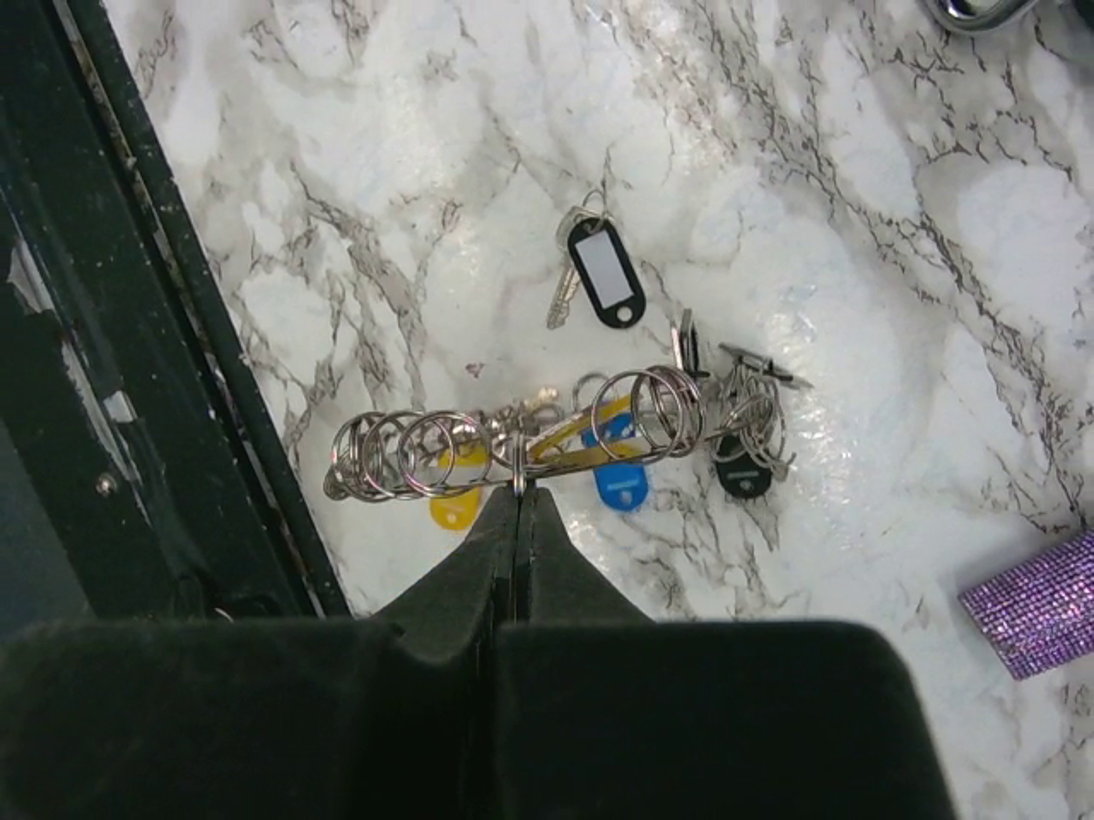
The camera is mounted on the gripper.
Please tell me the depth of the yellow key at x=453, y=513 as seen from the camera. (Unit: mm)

317 millimeters.

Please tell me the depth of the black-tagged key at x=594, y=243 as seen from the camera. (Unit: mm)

282 millimeters.

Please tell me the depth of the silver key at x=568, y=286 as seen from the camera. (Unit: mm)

290 millimeters.

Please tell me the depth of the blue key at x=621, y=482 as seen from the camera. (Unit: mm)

295 millimeters.

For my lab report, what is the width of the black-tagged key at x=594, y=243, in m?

0.021 meters.

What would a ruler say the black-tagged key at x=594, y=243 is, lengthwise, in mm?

49 millimeters.

